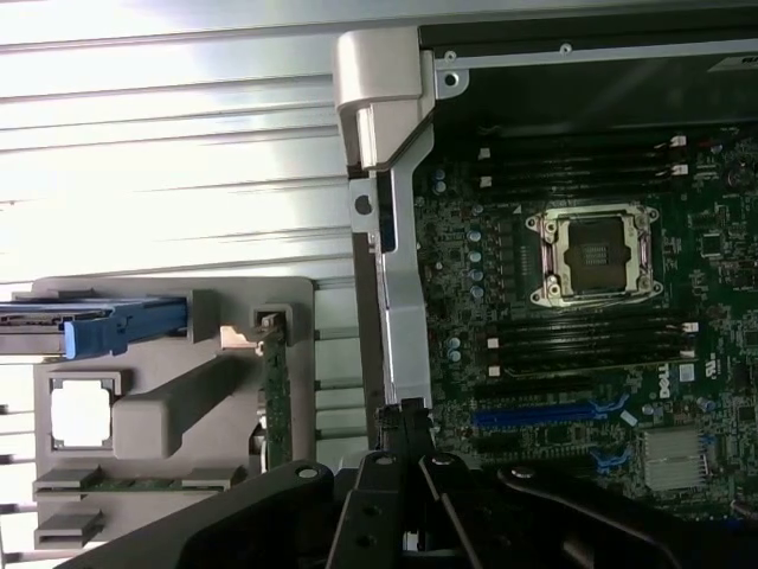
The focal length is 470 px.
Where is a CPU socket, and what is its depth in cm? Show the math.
Position in the image: (596, 245)
Opposite edges: (541, 258), (650, 252)
Apparent size = sqrt((650 - 541)^2 + (258 - 252)^2) = 109 px
Physical size ≈ 8.2 cm
Depth = focal length * physical size / apparent size = 470 * 8.2 / 109 = 35.4 cm
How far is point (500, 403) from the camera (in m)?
0.35
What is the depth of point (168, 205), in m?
0.36
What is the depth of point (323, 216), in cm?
36.5
